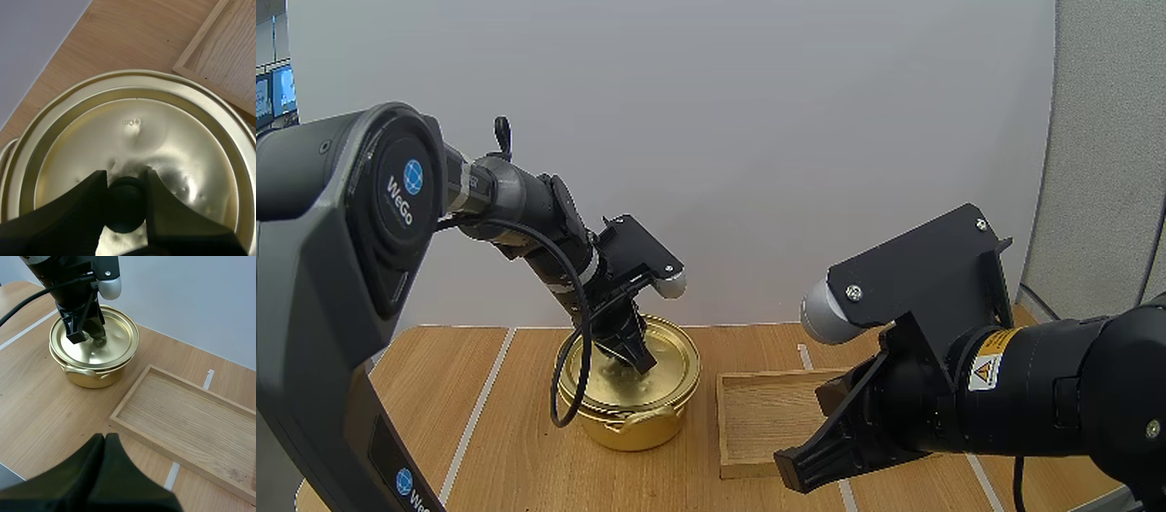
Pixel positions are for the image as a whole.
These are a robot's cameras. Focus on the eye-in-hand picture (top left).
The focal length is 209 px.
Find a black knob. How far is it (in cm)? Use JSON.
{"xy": [125, 208], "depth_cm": 11.5}
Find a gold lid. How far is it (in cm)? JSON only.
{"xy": [150, 133], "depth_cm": 14.0}
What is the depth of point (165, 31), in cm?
23.4
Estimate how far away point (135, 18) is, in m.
0.244
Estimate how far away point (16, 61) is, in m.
0.265
